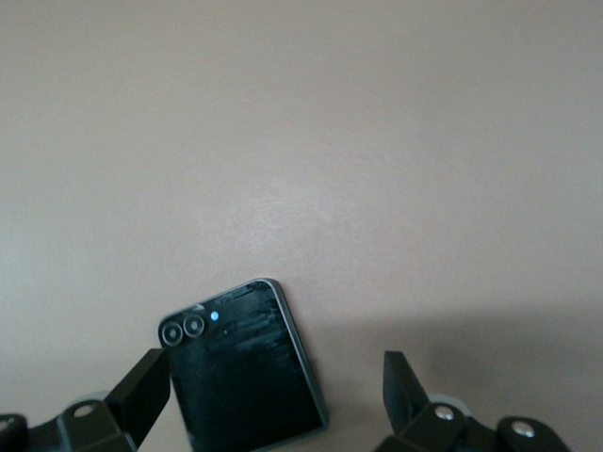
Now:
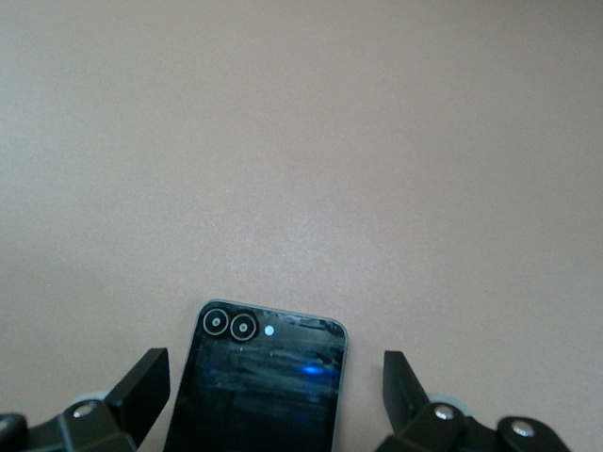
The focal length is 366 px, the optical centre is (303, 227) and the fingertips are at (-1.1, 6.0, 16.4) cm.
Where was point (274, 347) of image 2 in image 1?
[224, 325]
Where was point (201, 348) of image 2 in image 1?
[174, 358]
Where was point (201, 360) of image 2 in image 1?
[179, 366]
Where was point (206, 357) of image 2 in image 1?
[181, 362]
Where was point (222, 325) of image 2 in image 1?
[178, 333]
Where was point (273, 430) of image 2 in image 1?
[257, 386]
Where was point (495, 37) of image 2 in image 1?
out of view
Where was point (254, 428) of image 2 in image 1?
[243, 393]
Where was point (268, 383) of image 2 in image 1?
[236, 353]
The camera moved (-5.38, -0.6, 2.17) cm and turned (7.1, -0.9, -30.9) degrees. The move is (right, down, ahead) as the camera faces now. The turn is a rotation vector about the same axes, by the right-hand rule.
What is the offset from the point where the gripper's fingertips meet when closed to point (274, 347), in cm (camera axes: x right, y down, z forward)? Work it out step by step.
Match in image 1: (224, 325)
Lens distortion: small
With the camera's turn undone = (224, 325) rotated by (-7.1, 0.9, 30.9) degrees = (175, 317)
Disparity in x = 175 - 274 = -99 px
Pixels from centre = 175 - 303 = -128 px
Depth = (focal length * move right - pixels from centre * move ahead) / disparity = (366 * (-5.38) - (-128) * 2.17) / (-99) = (-1969.08 - (-277.76)) / (-99) = -1691.32 / (-99) = 17.1 cm
Right of the camera = (x - centre x) * depth / focal length = (274 - 303) * 17.1 / 366 = -1.4 cm
Down from the camera = (y - centre y) * depth / focal length = (347 - 227) * 17.1 / 366 = 5.6 cm
Offset = (right, down, depth) - fingertips = (-1.4, 5.6, 17.1) - (-1.1, 6.0, 16.4) = (-0.3, -0.4, 0.7) cm
Between the fingers? maybe
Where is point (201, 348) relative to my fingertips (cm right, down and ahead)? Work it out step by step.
Match in image 1: (174, 358)
Lens distortion: small
With the camera's turn undone = (174, 358) rotated by (-7.1, 0.9, 30.9) degrees = (113, 320)
Disparity in x = 113 - 201 = -88 px
Pixels from centre = 113 - 303 = -190 px
Depth = (focal length * move right - pixels from centre * move ahead) / disparity = (366 * (-5.38) - (-190) * 2.17) / (-88) = (-1969.08 - (-412.3)) / (-88) = -1556.78 / (-88) = 17.7 cm
Right of the camera = (x - centre x) * depth / focal length = (201 - 303) * 17.7 / 366 = -4.9 cm
Down from the camera = (y - centre y) * depth / focal length = (348 - 227) * 17.7 / 366 = 5.9 cm
Offset = (right, down, depth) - fingertips = (-4.9, 5.9, 17.7) - (-1.1, 6.0, 16.4) = (-3.8, -0.1, 1.3) cm
Between the fingers? maybe
